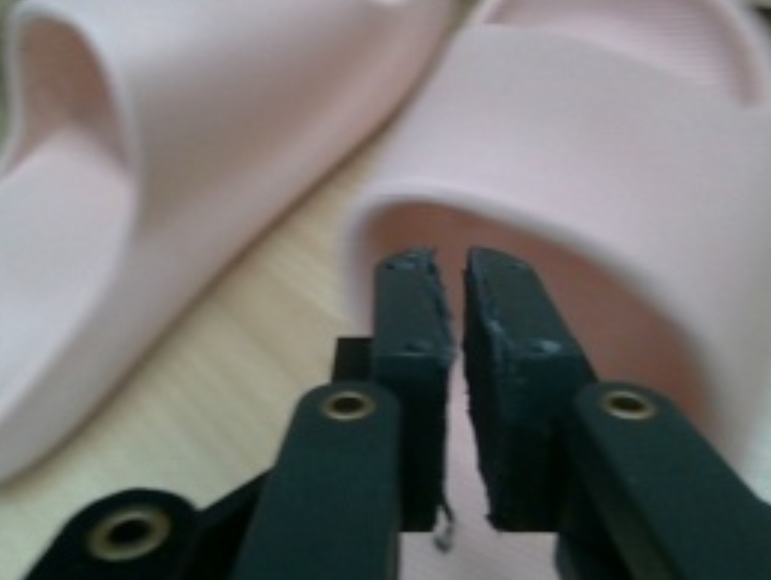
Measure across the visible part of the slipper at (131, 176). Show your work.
Actual span ≈ 9.7 cm
Opposite edges: (10, 55), (224, 269)
Apparent span = √((224 − 10)² + (269 − 55)²) = 303 px
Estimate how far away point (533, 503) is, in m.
0.078
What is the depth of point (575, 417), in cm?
7.0
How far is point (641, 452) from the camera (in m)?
0.063
